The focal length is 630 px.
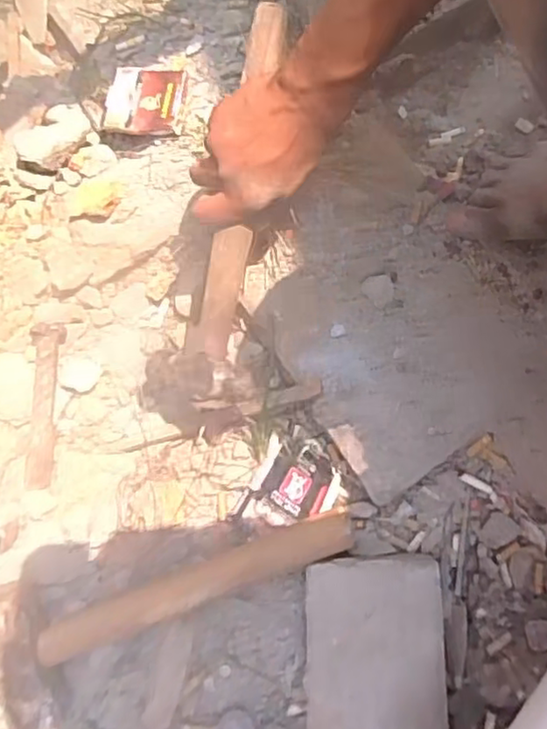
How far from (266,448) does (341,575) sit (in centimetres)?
12.6

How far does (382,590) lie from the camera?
1.767ft

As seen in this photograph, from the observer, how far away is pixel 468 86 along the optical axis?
68.4cm

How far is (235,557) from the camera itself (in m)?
0.566

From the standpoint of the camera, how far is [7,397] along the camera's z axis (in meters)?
0.636

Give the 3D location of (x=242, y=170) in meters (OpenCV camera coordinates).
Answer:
(-0.022, -0.151, 0.466)

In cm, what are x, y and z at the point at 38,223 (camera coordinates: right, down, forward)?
(-22.4, -14.9, 64.7)

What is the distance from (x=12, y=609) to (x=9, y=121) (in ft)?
1.482

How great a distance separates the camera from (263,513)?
60.2cm

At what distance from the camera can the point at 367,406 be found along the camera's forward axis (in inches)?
22.33

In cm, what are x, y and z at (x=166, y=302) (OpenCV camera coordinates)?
(-9.7, -7.0, 63.7)

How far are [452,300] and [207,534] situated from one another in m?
0.296

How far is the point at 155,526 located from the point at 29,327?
8.47 inches

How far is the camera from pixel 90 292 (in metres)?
0.639

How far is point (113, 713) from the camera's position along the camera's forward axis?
60.0 cm

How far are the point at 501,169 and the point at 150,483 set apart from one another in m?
0.421

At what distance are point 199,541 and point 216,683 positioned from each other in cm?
10.2

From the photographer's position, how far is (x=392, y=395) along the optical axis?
0.566 m

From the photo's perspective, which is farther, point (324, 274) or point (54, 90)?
point (54, 90)
